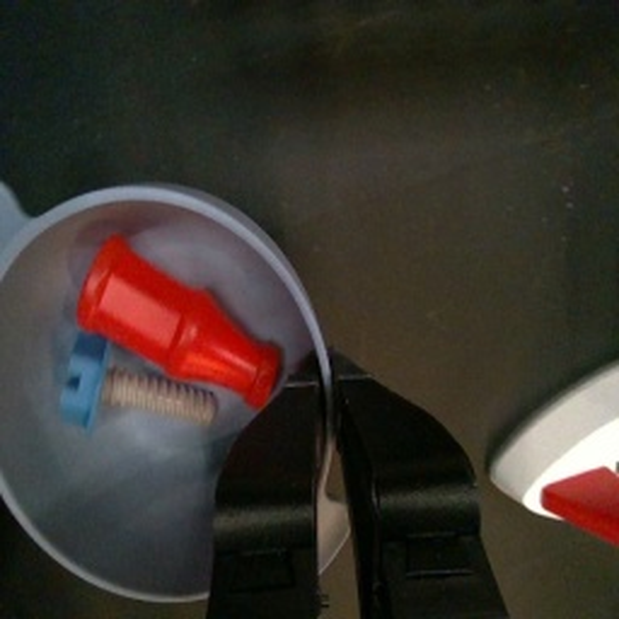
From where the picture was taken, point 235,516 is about 0.07 meters away.
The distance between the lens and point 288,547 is 0.07 meters.
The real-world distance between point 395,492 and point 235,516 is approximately 0.03 meters.
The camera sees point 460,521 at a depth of 0.07 meters.
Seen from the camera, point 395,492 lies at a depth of 0.07 meters.
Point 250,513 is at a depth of 0.07 meters.
